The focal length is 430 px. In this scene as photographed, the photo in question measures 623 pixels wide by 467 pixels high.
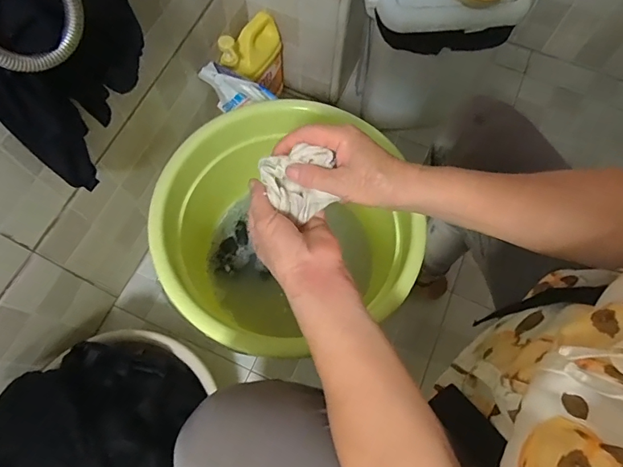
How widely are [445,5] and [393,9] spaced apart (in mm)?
81

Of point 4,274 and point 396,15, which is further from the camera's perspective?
point 396,15

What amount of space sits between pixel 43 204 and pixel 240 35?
471 mm

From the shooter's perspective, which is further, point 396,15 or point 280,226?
point 396,15

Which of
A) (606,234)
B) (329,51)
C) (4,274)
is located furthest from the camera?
(329,51)

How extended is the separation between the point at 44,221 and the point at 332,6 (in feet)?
1.96

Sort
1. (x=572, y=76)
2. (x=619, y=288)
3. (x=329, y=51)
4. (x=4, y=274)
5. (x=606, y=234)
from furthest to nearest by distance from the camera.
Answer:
(x=572, y=76) > (x=329, y=51) > (x=4, y=274) > (x=606, y=234) > (x=619, y=288)

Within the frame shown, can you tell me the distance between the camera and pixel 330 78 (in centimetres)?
94.9

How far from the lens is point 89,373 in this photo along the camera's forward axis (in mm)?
611

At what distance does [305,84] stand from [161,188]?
54.0 centimetres

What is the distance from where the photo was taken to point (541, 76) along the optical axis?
1.10 m

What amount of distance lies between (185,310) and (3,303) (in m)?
0.26

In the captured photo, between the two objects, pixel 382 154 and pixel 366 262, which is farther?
pixel 366 262

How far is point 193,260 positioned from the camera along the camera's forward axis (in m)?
0.74

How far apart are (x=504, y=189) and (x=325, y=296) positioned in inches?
6.96

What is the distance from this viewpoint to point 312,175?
40.9cm

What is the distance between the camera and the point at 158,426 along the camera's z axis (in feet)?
2.00

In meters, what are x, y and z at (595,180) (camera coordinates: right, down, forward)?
(0.231, -0.043, 0.353)

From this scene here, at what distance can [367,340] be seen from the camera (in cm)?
34.5

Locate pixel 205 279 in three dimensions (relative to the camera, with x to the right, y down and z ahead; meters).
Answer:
(-0.180, 0.078, 0.736)

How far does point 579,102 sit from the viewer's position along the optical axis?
1109mm

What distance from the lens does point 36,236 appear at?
1.887 ft

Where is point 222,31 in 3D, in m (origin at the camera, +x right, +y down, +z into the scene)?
(-0.166, -0.379, 0.811)
